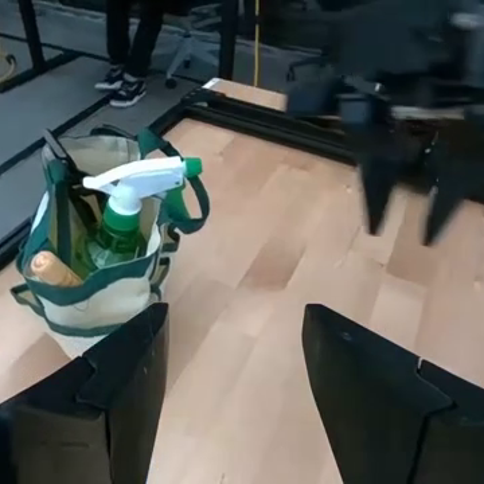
Input: How far forward must the end effector still travel before its fingertips draw even with the bottle at 112,244 (meters)? Leave out the unit.
Output: 0.255
Input: The bag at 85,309: nearer than 0.6m to the end effector's fingertips? Yes or no?
Output: yes
Input: Where is the bottle at 112,244 left-right relative to the gripper fingers, and how far (meters)?
Output: left 0.082
